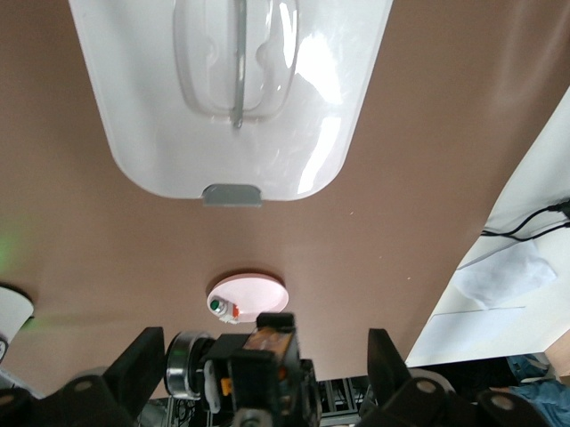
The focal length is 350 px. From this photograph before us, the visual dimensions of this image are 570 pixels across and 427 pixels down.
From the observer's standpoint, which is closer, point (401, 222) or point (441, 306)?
point (401, 222)

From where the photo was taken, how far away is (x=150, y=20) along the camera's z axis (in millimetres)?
256

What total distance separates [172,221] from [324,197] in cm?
27.2

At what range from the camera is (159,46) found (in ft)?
0.883

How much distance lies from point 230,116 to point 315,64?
8.9cm

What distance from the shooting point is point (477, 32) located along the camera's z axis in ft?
1.427

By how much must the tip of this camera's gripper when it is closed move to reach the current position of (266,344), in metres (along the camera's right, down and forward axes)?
(-0.003, 0.020, 0.057)

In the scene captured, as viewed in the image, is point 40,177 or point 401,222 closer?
point 40,177

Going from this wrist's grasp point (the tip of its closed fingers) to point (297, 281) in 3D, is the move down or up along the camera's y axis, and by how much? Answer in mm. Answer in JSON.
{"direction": "down", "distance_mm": 84}

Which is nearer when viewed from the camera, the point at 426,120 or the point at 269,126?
the point at 269,126

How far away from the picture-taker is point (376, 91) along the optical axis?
47.7 centimetres

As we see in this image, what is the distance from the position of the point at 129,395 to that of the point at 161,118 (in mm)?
250

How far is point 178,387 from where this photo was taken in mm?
266

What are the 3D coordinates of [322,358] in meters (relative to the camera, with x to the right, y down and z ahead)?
(0.113, 0.457, 1.108)

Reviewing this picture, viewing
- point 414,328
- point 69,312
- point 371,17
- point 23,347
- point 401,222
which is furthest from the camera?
point 414,328

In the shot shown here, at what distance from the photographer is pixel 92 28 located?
25.5 cm

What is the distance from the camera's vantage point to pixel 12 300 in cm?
69.3

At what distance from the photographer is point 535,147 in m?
0.581

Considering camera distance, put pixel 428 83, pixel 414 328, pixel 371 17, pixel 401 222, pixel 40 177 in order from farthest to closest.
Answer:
pixel 414 328 > pixel 401 222 > pixel 40 177 > pixel 428 83 > pixel 371 17

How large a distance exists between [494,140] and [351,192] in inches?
9.66

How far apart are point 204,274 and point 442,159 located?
509 millimetres

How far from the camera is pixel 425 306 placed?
36.87 inches

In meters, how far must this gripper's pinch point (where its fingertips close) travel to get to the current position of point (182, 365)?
0.138

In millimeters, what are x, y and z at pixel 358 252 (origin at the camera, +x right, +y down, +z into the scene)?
(149, 74, 730)

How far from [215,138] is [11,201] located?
0.427m

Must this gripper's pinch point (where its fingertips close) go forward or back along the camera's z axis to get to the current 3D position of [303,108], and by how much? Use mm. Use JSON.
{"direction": "forward", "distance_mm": 155}

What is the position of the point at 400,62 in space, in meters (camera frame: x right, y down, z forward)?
(0.148, -0.204, 0.452)
